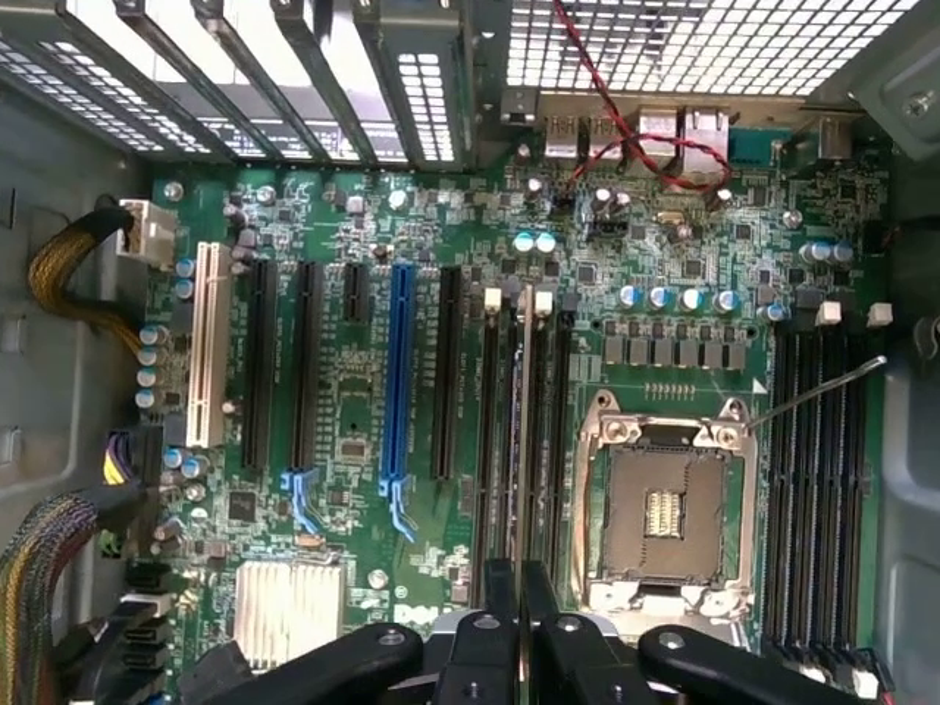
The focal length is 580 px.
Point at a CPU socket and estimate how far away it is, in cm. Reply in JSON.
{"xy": [669, 507], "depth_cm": 24.7}
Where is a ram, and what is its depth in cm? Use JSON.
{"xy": [519, 426], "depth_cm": 24.7}
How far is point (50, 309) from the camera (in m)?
0.20
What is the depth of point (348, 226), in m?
0.26
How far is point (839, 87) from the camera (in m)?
0.20
